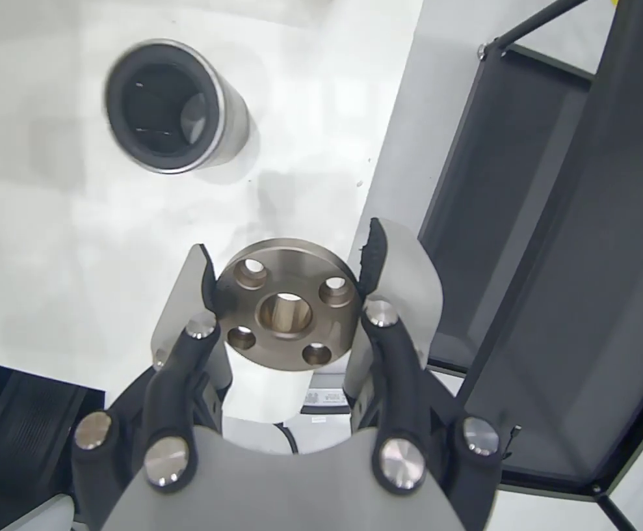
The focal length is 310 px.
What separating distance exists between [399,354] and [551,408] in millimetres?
619

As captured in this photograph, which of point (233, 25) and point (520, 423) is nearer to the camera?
point (233, 25)

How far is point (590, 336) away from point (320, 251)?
1.927 ft

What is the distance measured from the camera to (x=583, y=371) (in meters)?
0.516

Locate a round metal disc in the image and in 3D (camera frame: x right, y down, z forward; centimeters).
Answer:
[287,313], at (-1.4, 1.8, 11.9)

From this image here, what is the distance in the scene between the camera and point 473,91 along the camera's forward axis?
699 mm

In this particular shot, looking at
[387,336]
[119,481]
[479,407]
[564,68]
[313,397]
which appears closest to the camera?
[119,481]

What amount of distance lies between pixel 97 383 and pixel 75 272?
0.325 feet

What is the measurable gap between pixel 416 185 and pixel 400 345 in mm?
776

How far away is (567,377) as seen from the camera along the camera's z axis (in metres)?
0.515

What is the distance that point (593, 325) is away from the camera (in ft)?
1.608

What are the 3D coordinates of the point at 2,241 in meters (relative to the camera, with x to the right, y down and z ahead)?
(-0.230, -0.016, 0.193)

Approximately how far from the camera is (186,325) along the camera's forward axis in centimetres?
9.0

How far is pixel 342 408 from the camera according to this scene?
0.908 metres

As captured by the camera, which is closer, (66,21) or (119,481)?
(119,481)

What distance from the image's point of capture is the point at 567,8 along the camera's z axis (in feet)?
1.459

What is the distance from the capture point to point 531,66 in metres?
0.663

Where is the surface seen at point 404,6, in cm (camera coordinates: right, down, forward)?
(4.7, -14.5, 16.2)
